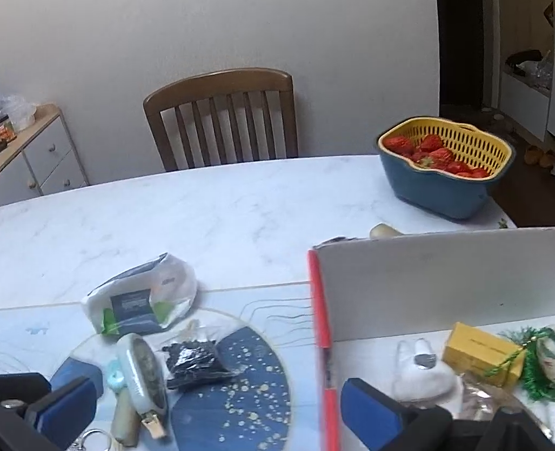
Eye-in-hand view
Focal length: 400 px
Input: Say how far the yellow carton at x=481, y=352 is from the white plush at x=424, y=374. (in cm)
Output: Somewhere around 5.4 cm.
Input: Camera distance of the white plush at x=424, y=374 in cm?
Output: 28.9 cm or so.
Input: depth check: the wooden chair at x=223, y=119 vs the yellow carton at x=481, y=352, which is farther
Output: The wooden chair is the more distant one.
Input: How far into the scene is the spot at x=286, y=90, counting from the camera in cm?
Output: I'd estimate 116.2 cm.
